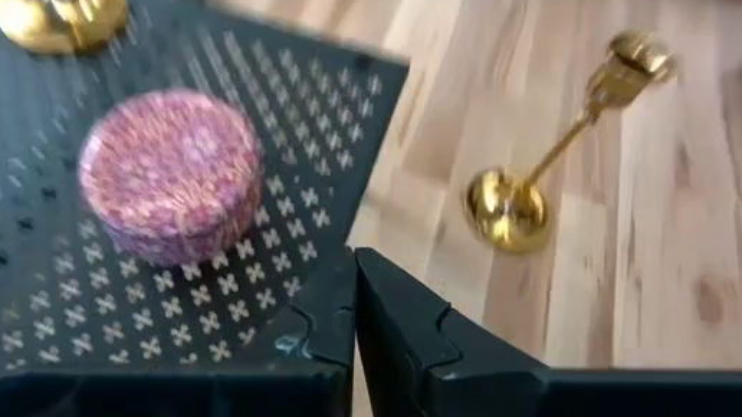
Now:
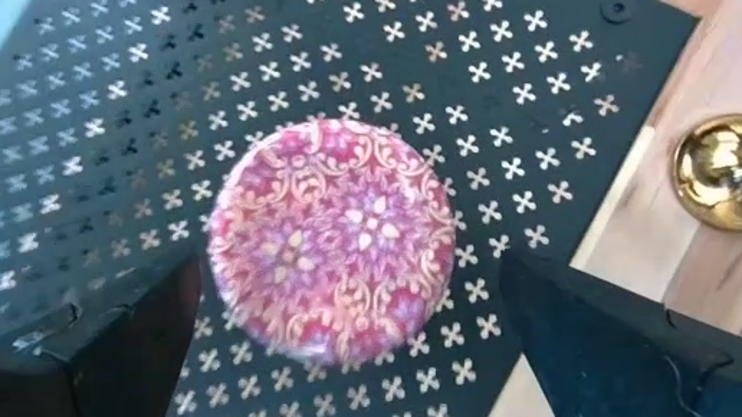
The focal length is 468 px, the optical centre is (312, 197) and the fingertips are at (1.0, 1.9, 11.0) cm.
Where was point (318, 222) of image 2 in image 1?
[162, 149]
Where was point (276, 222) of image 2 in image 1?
[131, 152]
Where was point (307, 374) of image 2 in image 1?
[156, 284]
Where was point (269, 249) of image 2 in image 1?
[126, 167]
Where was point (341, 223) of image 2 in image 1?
[178, 147]
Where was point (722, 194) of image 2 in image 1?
[503, 223]
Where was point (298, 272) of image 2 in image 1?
[147, 180]
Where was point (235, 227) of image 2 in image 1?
[100, 156]
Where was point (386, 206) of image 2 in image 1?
[208, 132]
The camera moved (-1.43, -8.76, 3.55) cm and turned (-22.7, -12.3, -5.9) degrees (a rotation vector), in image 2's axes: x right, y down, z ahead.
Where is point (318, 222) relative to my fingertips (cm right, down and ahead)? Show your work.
Match in image 1: (162, 149)
Lens distortion: small
Without the rotation = (162, 149) rotated by (22.7, 12.3, 5.9) degrees = (272, -63)
Shift in y = -63 − 222 = -285 px
Pixels from centre = -63 − 197 = -260 px
Depth = (focal length × move down − pixels from centre × move ahead) ÷ shift = (468 × (-8.76) − (-260) × 3.55) ÷ (-285) = (-4099.68 − (-923)) ÷ (-285) = -3176.68 ÷ (-285) = 11.1 cm
Right of the camera = (x − centre x) × depth ÷ focal length = (318 − 312) × 11.1 ÷ 468 = 0.1 cm
Down from the camera = (y − centre y) × depth ÷ focal length = (222 − 197) × 11.1 ÷ 468 = 0.6 cm
From the fingertips = (right, down, depth) − fingertips = (0.1, 0.6, 11.1) − (1.0, 1.9, 11.0) = (-0.9, -1.3, 0.1) cm
Between the fingers? maybe
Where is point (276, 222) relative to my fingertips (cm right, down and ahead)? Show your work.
Match in image 1: (131, 152)
Lens distortion: small
Without the rotation = (131, 152) rotated by (22.7, 12.3, 5.9) degrees = (240, -60)
Shift in y = -60 − 222 = -282 px
Pixels from centre = -60 − 197 = -257 px
Depth = (focal length × move down − pixels from centre × move ahead) ÷ shift = (468 × (-8.76) − (-257) × 3.55) ÷ (-282) = (-4099.68 − (-912.35)) ÷ (-282) = -3187.33 ÷ (-282) = 11.3 cm
Right of the camera = (x − centre x) × depth ÷ focal length = (276 − 312) × 11.3 ÷ 468 = -0.9 cm
Down from the camera = (y − centre y) × depth ÷ focal length = (222 − 197) × 11.3 ÷ 468 = 0.6 cm
From the fingertips = (right, down, depth) − fingertips = (-0.9, 0.6, 11.3) − (1.0, 1.9, 11.0) = (-1.9, -1.3, 0.3) cm
Between the fingers? maybe
